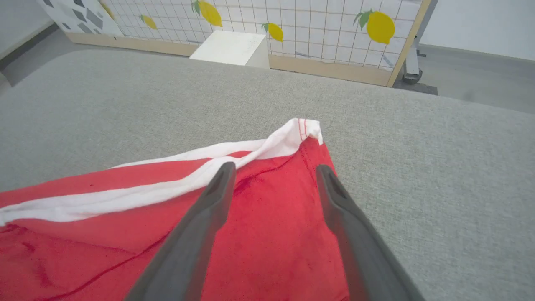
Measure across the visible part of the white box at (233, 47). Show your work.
True size ≈ 24.5 cm
Edges: (202, 43), (267, 52)
Size in pixels = √((267 - 202)² + (52 - 43)²) = 66 px
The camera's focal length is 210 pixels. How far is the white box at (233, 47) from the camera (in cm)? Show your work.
Distance from the camera = focal length · true size / size in pixels = 210 · 24.5 / 66 = 78.0 cm
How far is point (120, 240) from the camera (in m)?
0.145
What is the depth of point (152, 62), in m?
0.329
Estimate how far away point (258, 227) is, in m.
0.152
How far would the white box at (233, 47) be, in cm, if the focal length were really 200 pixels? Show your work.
Distance from the camera = focal length · true size / size in pixels = 200 · 24.5 / 66 = 74.2 cm
